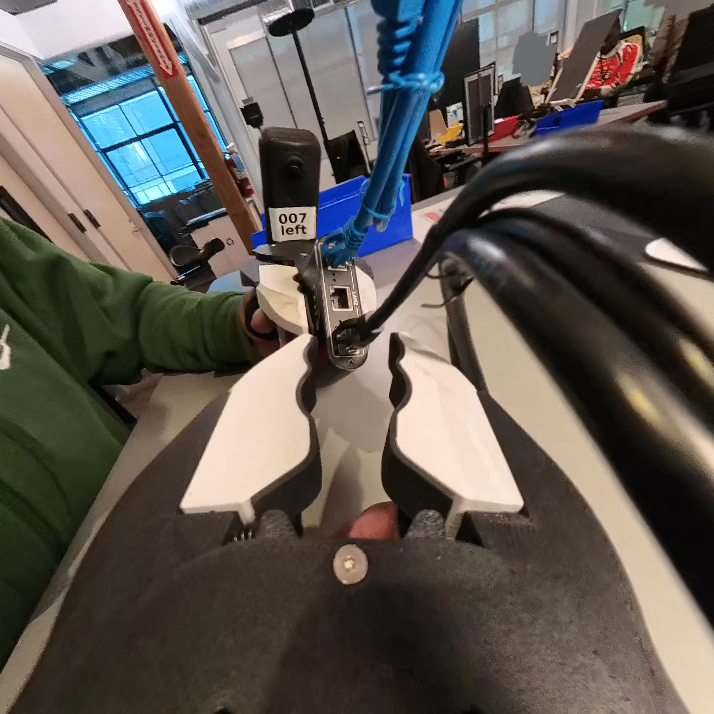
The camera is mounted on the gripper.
Operator: How far back from the lens is the spot at pixel column 616, row 87?
[A] 286 centimetres
[B] 480 centimetres
Robot: [A]
Operator: Give me the depth of the spot at pixel column 42, row 44.
[A] 566 centimetres
[B] 282 centimetres
[C] 1134 centimetres
Robot: [B]
Operator: How far is the spot at pixel column 609, row 84 from me, looking through this camera?
[A] 157 centimetres
[B] 291 centimetres
Robot: [B]
Operator: Along the viewing direction, how far away is the spot at pixel column 342, row 35?
[A] 1006 centimetres
[B] 494 centimetres
Robot: [B]
Operator: How far from the camera would you say the spot at pixel column 0, row 604 is?
[A] 19 centimetres
[B] 11 centimetres
Robot: [A]
Operator: Which is farther out, the spot at pixel column 95, row 190 or the spot at pixel column 243, row 83?
[A] the spot at pixel column 243, row 83
[B] the spot at pixel column 95, row 190
Robot: [A]
Operator: Please compute the straight-line distance between the spot at pixel column 42, row 44 and the spot at pixel column 0, row 604.
[A] 1013 centimetres
[B] 237 centimetres
[C] 490 centimetres
[D] 115 centimetres
Robot: [C]
